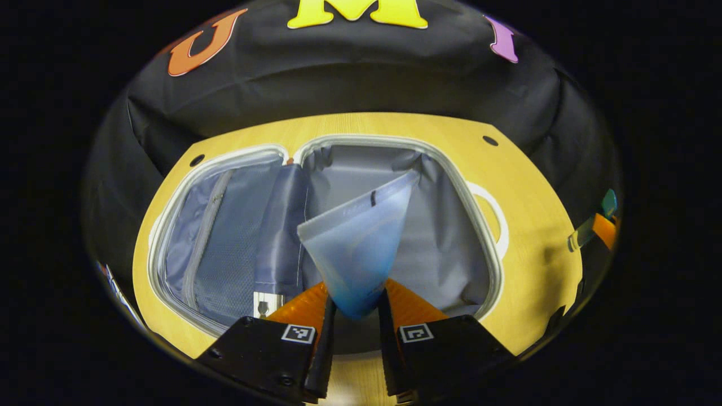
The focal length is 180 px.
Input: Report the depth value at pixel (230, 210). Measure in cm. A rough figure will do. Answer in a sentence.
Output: That's 18cm.
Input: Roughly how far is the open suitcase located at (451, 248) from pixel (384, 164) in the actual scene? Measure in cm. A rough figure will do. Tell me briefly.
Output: 17cm or so.
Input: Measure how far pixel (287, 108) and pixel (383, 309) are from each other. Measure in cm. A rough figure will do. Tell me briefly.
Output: 54cm or so.
